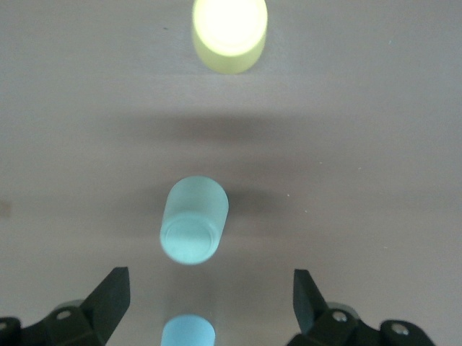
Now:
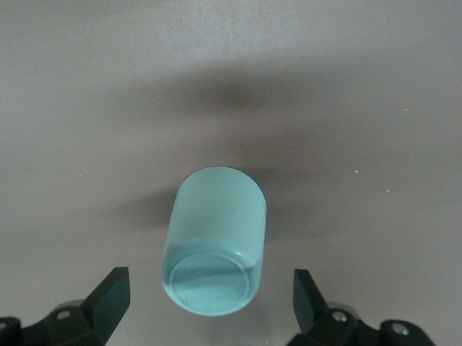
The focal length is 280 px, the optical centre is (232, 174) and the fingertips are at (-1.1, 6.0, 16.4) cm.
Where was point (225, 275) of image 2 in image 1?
[199, 235]
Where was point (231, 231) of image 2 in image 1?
[205, 210]
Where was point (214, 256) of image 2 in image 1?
[194, 222]
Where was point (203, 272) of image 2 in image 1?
[186, 232]
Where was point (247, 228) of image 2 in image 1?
[214, 212]
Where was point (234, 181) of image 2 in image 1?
[210, 185]
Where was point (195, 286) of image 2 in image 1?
[180, 240]
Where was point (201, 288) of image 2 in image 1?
[184, 241]
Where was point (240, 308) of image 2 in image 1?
[206, 258]
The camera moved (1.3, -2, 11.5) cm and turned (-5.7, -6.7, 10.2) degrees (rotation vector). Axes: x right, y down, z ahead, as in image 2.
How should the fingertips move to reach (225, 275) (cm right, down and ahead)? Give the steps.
Same point in image 1: (199, 235)
Lens distortion: small
Corrected for the turn = (199, 235) rotated by (5.7, 6.7, -10.2) degrees = (241, 208)
Parallax in y = 208 - 275 = -67 px
Pixels from centre = 208 - 174 = 34 px
Depth = (focal length · move down - pixels from centre · move ahead) / parallax = (280 · (-2) - 34 · 11.5) / (-67) = (-560 - 391) / (-67) = -951 / (-67) = 14.2 cm
Right of the camera = (x - centre x) · depth / focal length = (225 - 232) · 14.2 / 280 = -0.4 cm
Down from the camera = (y - centre y) · depth / focal length = (275 - 174) · 14.2 / 280 = 5.1 cm
From the fingertips = (right, down, depth) - fingertips = (-0.4, 5.1, 14.2) - (-1.1, 6.0, 16.4) = (0.7, -0.9, -2.2) cm
Would closing now pinch that exact spot? maybe
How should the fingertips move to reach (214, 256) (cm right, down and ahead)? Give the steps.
Same point in image 1: (194, 222)
Lens distortion: small
Corrected for the turn = (194, 222) rotated by (5.7, 6.7, -10.2) degrees = (234, 197)
Parallax in y = 197 - 256 = -59 px
Pixels from centre = 197 - 174 = 23 px
Depth = (focal length · move down - pixels from centre · move ahead) / parallax = (280 · (-2) - 23 · 11.5) / (-59) = (-560 - 264.5) / (-59) = -824.5 / (-59) = 14.0 cm
Right of the camera = (x - centre x) · depth / focal length = (214 - 232) · 14.0 / 280 = -0.9 cm
Down from the camera = (y - centre y) · depth / focal length = (256 - 174) · 14.0 / 280 = 4.1 cm
From the fingertips = (right, down, depth) - fingertips = (-0.9, 4.1, 14.0) - (-1.1, 6.0, 16.4) = (0.2, -1.9, -2.4) cm
Would closing now pinch that exact spot? no
